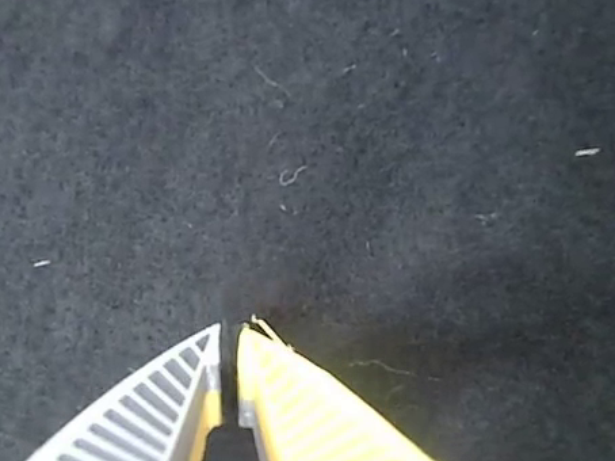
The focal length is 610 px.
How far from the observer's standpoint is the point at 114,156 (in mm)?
122

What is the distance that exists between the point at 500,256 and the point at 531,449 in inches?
1.67

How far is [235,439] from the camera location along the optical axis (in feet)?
0.42

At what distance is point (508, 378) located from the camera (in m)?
0.13

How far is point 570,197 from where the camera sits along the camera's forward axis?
130 millimetres

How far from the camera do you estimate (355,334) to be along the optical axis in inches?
5.10

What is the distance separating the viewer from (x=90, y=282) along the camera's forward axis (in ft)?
0.41

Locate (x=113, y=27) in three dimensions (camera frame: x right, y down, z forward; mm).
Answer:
(-38, -40, 120)

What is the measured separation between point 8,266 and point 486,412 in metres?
0.10

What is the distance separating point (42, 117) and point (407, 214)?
76 millimetres

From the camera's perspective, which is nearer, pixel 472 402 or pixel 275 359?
pixel 275 359

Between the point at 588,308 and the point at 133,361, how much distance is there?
9.5 cm

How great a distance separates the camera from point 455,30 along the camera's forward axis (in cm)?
12.5

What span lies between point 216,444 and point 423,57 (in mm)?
90

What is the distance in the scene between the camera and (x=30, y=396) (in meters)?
0.13

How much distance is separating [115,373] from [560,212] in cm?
9.8

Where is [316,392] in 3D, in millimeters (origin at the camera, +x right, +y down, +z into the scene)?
(1, 27, 104)

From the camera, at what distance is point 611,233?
13.1 centimetres

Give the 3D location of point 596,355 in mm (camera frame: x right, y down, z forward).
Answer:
(60, 26, 134)
